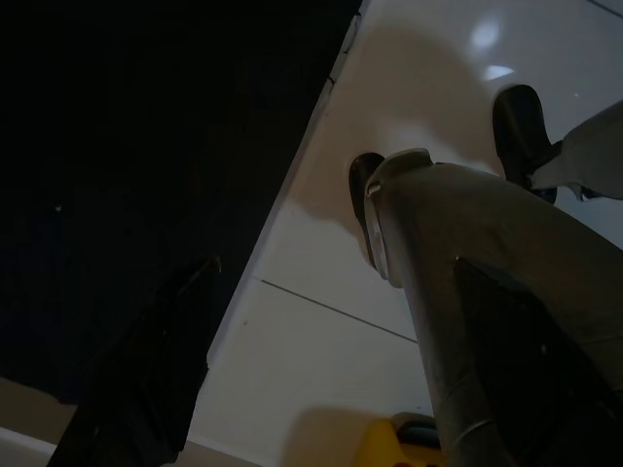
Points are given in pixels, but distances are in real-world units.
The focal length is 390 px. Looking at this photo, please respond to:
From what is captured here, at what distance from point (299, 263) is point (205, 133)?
238mm

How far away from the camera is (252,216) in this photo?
562 mm

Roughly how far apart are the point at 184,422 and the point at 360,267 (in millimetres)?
551

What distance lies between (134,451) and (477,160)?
612 millimetres

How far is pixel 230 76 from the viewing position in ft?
1.692

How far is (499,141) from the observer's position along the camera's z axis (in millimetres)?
579

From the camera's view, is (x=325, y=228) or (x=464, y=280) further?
(x=325, y=228)

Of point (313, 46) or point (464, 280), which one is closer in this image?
point (464, 280)

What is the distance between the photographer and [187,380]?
83mm

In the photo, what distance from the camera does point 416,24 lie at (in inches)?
21.22

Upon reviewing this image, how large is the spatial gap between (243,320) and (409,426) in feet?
1.131

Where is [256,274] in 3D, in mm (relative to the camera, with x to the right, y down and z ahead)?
(-87, 64, 613)

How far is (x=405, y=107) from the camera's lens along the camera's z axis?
22.40 inches

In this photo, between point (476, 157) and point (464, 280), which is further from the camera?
point (476, 157)

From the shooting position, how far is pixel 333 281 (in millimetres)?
626

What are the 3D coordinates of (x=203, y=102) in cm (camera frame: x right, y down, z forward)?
(-14.4, -17.7, 52.0)

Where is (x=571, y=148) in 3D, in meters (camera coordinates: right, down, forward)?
(0.285, -0.094, 0.422)

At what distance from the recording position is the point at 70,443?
0.197 feet

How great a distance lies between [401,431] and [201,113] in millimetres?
609

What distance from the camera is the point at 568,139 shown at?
429 millimetres

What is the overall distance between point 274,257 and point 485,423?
522mm
